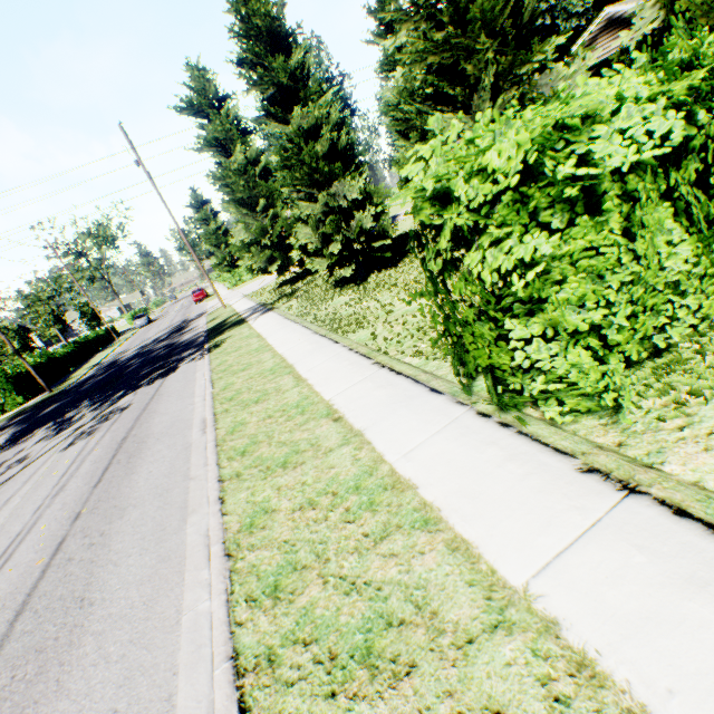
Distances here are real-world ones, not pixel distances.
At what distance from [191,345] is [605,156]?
18.0 m

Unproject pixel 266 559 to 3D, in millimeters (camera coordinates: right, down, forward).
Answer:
(-873, 1944, 3428)

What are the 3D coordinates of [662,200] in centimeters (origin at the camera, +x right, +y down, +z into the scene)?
(296, -152, 346)

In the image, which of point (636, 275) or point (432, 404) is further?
point (432, 404)

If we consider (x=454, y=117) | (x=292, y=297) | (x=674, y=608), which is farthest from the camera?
(x=292, y=297)

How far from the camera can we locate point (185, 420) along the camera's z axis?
8242 mm

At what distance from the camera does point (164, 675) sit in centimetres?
293

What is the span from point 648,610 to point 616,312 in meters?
2.25

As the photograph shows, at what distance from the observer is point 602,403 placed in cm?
301

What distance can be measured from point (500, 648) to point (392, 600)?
2.54 ft

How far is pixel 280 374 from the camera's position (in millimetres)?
8031

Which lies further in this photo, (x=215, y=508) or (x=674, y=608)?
(x=215, y=508)

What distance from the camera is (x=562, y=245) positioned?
264cm

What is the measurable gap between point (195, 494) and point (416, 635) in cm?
397

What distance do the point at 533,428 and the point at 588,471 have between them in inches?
26.7

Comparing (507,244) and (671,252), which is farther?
(671,252)

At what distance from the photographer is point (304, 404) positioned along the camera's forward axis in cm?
614

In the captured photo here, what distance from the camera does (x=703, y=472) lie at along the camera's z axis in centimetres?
262

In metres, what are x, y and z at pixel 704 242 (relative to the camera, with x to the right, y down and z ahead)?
(3.30, -1.09, 3.39)

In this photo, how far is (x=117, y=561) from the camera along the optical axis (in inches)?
178

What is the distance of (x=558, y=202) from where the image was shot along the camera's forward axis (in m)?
2.77

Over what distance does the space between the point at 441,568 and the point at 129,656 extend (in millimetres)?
2953

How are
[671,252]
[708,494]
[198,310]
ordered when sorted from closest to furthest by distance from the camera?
[708,494], [671,252], [198,310]
